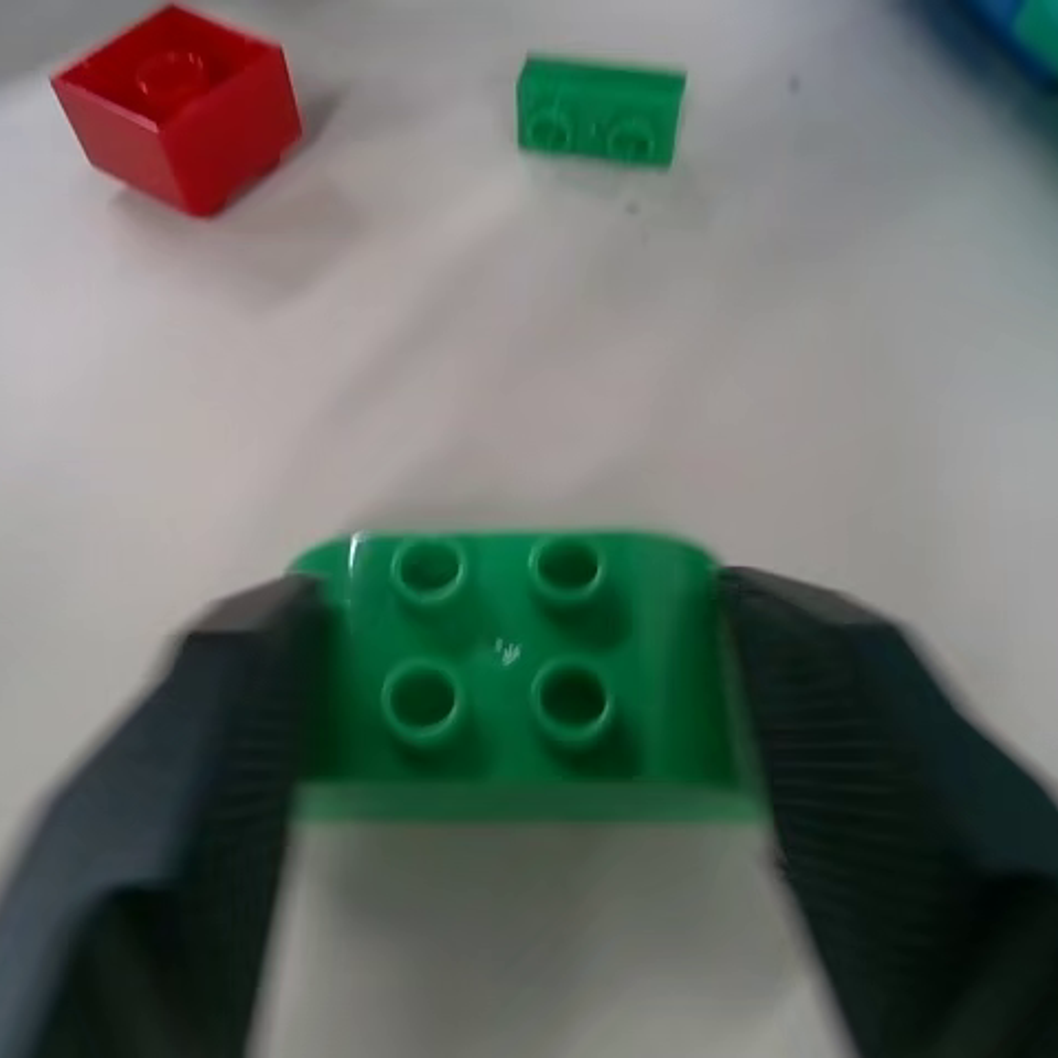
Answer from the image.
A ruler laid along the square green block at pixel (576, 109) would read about 1.2 in.
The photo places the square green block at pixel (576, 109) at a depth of 6.6 in.
